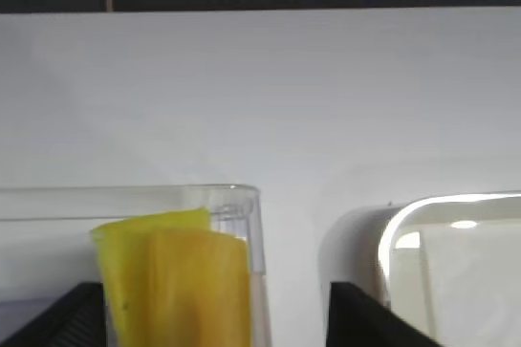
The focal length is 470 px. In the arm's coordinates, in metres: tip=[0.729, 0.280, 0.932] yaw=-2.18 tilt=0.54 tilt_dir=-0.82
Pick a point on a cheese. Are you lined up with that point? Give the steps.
Cheese: pixel (183, 324)
Spot straight below the gripper: (203, 306)
Gap right in the picture ≈ -0.007 m
Gap up in the picture ≈ -0.005 m
Picture right, in the arm's axes = (cos(yaw), sin(yaw)) = (cos(-2.18), sin(-2.18)) = (-0.572, -0.820)
Picture up, in the arm's axes = (-sin(yaw), cos(yaw)) = (0.820, -0.572)
Move = gap right * picture right + gap up * picture up = -0.007 * (-0.572, -0.820) + (-0.005) * (0.820, -0.572) = (0.000, 0.009) m
Goal = tip + move = (0.729, 0.280) + (0.000, 0.009) = (0.729, 0.289) m
Distance to move = sqrt(0.000^2 + 0.009^2) = 0.009 m
Lined up (within 0.02 m)? 0.009 < 0.02, so yes
